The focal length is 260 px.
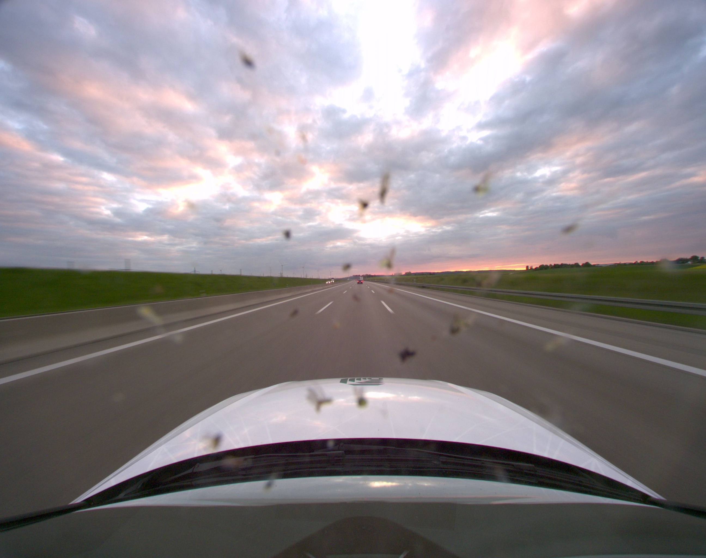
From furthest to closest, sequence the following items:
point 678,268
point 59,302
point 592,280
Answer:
point 59,302, point 592,280, point 678,268

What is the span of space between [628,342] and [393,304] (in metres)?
10.7

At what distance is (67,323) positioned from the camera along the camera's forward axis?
6.31 m

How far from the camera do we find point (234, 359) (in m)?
5.15

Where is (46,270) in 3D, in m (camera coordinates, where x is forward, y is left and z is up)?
(28.11, 33.19, 0.76)

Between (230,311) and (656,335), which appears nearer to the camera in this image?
(656,335)

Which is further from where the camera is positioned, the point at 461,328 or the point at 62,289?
the point at 62,289

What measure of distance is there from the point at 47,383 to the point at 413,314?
392 inches

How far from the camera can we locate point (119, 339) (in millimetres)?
7004

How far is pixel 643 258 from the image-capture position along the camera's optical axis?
40.0ft

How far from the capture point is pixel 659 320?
7.91 meters

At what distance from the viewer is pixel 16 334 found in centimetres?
536

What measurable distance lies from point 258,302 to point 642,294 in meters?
18.9

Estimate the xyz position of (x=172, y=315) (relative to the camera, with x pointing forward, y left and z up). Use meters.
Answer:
(9.72, 6.81, -1.39)

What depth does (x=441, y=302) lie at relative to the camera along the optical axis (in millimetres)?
15987

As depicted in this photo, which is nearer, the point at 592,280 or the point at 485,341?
the point at 485,341

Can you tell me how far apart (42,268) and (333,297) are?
32396mm

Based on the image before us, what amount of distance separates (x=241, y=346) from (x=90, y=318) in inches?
170

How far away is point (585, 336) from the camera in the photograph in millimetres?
6559

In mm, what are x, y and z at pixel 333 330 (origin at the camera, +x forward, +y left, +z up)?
(7801, 712, -1558)

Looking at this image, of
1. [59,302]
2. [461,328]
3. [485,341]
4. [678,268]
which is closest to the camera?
[485,341]

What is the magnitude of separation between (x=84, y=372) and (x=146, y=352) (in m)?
1.20

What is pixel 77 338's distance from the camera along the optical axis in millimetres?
6401
